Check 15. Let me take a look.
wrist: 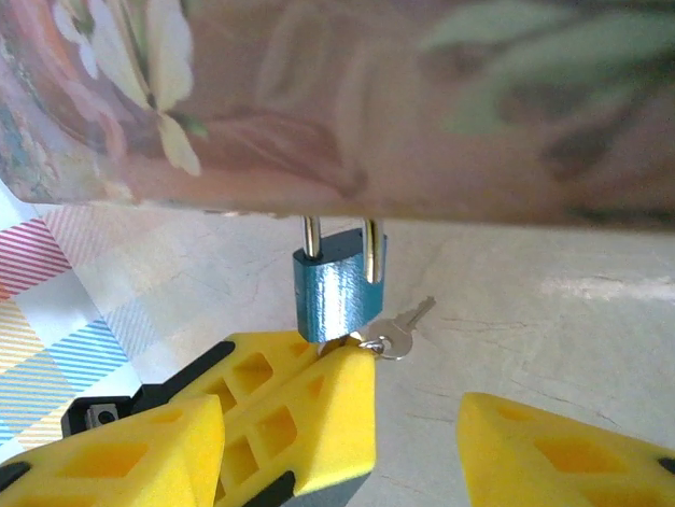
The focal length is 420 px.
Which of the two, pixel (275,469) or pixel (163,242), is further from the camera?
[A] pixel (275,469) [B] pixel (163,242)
[B]
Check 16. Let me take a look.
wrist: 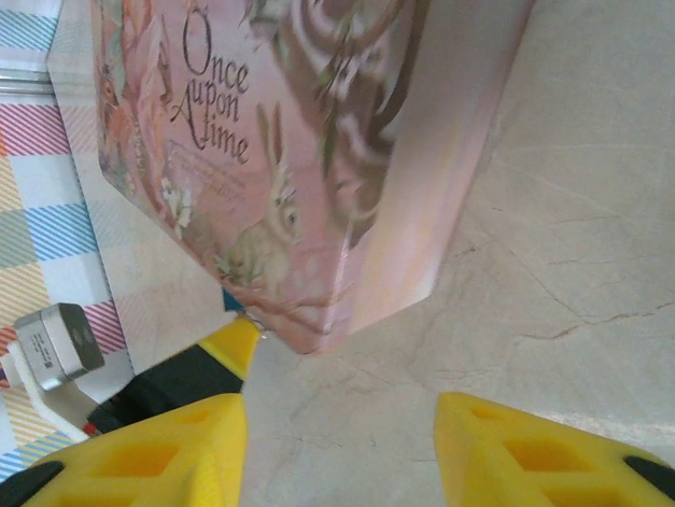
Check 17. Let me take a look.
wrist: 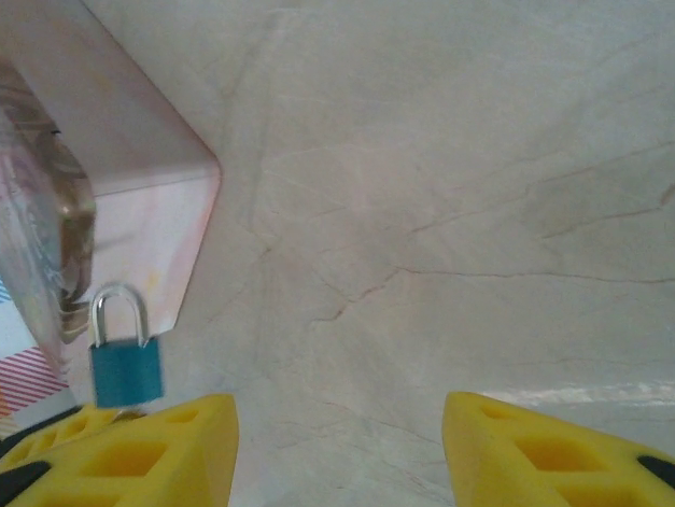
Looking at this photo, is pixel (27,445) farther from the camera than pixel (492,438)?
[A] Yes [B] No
[A]
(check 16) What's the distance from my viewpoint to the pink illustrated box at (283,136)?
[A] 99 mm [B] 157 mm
[B]
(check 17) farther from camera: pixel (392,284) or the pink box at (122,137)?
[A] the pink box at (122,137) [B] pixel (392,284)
[A]
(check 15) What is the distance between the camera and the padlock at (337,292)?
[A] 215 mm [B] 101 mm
[B]
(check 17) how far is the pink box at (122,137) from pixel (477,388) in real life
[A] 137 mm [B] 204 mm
[B]
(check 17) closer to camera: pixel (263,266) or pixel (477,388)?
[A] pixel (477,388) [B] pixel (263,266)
[A]
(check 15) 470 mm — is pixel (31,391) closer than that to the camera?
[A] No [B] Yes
[A]
